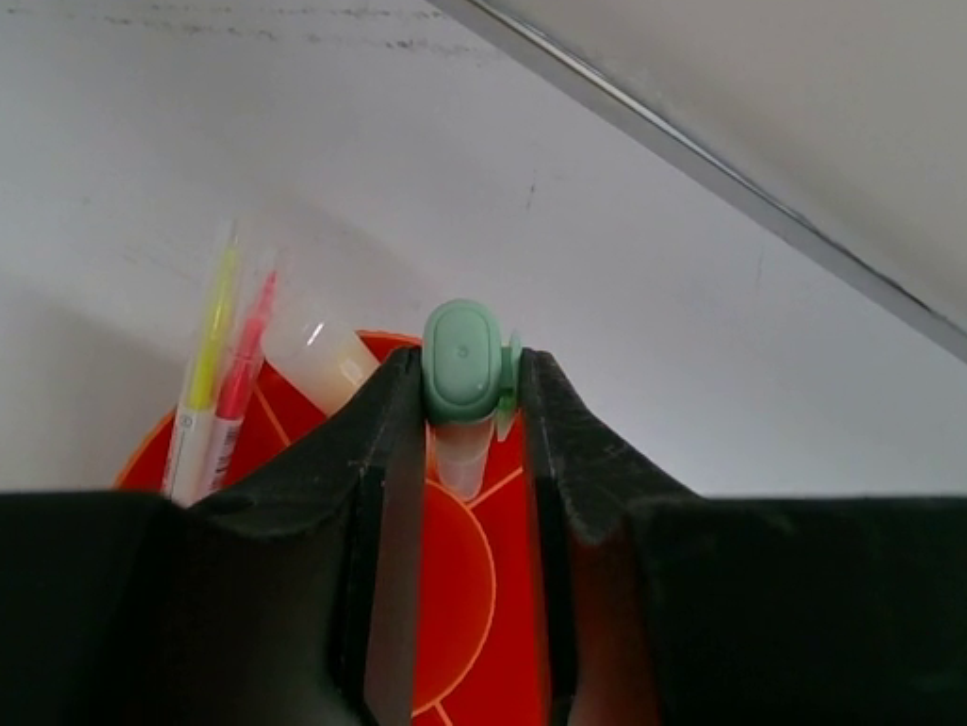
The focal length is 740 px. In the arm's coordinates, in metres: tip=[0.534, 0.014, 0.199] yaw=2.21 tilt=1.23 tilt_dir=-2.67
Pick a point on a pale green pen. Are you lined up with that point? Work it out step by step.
Pale green pen: pixel (468, 359)
Spot straight below the gripper: (479, 364)
Error right in the image: about -0.008 m
Error up in the image: about -0.003 m
Image right, in the arm's axes = (cos(yaw), sin(yaw)) = (cos(2.21), sin(2.21)) = (-0.597, 0.803)
Image up, in the arm's axes = (-sin(yaw), cos(yaw)) = (-0.803, -0.597)
Move = error right * image right + error up * image up = -0.008 * (-0.597, 0.803) + (-0.003) * (-0.803, -0.597) = (0.007, -0.005) m
Goal = tip + move = (0.534, 0.014) + (0.007, -0.005) = (0.541, 0.009) m
Length of the move = sqrt(0.007^2 + (-0.005)^2) = 0.009 m
Lined up (within 0.02 m)? 0.009 < 0.02, so yes
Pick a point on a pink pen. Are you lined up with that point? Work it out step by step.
Pink pen: pixel (249, 347)
Spot straight below the gripper: (479, 364)
Error right in the image: about -0.039 m
Error up in the image: about 0.013 m
Image right, in the arm's axes = (cos(yaw), sin(yaw)) = (cos(2.21), sin(2.21)) = (-0.597, 0.803)
Image up, in the arm's axes = (-sin(yaw), cos(yaw)) = (-0.803, -0.597)
Move = error right * image right + error up * image up = -0.039 * (-0.597, 0.803) + 0.013 * (-0.803, -0.597) = (0.013, -0.039) m
Goal = tip + move = (0.534, 0.014) + (0.013, -0.039) = (0.547, -0.025) m
Length of the move = sqrt(0.013^2 + (-0.039)^2) = 0.041 m
Lined up (within 0.02 m)? 0.041 >= 0.02, so no
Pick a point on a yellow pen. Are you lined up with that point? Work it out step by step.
Yellow pen: pixel (215, 332)
Spot straight below the gripper: (479, 364)
Error right in the image: about -0.047 m
Error up in the image: about 0.017 m
Image right, in the arm's axes = (cos(yaw), sin(yaw)) = (cos(2.21), sin(2.21)) = (-0.597, 0.803)
Image up, in the arm's axes = (-sin(yaw), cos(yaw)) = (-0.803, -0.597)
Move = error right * image right + error up * image up = -0.047 * (-0.597, 0.803) + 0.017 * (-0.803, -0.597) = (0.014, -0.048) m
Goal = tip + move = (0.534, 0.014) + (0.014, -0.048) = (0.548, -0.034) m
Length of the move = sqrt(0.014^2 + (-0.048)^2) = 0.050 m
Lined up (within 0.02 m)? 0.050 >= 0.02, so no
